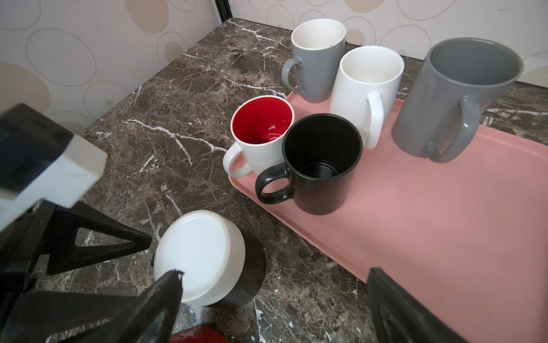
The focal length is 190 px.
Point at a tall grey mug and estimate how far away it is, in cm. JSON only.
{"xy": [471, 68], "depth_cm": 22.1}
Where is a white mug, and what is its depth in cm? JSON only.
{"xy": [370, 72], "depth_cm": 28.8}
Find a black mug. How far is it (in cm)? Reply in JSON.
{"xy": [322, 147], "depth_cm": 25.4}
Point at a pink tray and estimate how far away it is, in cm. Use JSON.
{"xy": [449, 224], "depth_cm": 22.9}
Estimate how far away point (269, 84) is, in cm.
41.3
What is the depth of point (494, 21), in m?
0.319
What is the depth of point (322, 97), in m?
0.344
